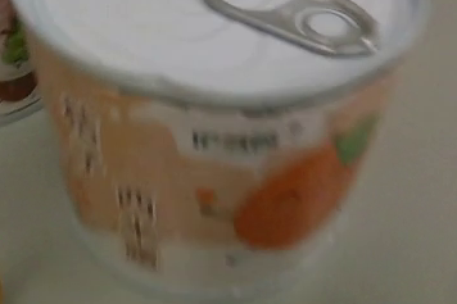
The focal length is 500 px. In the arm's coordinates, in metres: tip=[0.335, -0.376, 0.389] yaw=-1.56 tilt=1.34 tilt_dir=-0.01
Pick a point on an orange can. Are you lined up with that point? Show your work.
Orange can: at (222, 86)
Going straight down, the gripper lands at: (247, 269)
Error right in the picture ≈ -0.006 m
Error up in the picture ≈ 0.002 m
Picture right, in the arm's axes = (cos(yaw), sin(yaw)) = (cos(-1.56), sin(-1.56)) = (0.011, -1.000)
Picture up, in the arm's axes = (-sin(yaw), cos(yaw)) = (1.000, 0.011)
Move = error right × picture right + error up × picture up = -0.006 × (0.011, -1.000) + 0.002 × (1.000, 0.011) = (0.002, 0.006) m
New position = tip + move = (0.335, -0.376) + (0.002, 0.006) = (0.337, -0.370) m
Distance to move = √(0.002² + 0.006²) = 0.006 m
Lined up (within 0.02 m)? 0.006 < 0.02, so yes
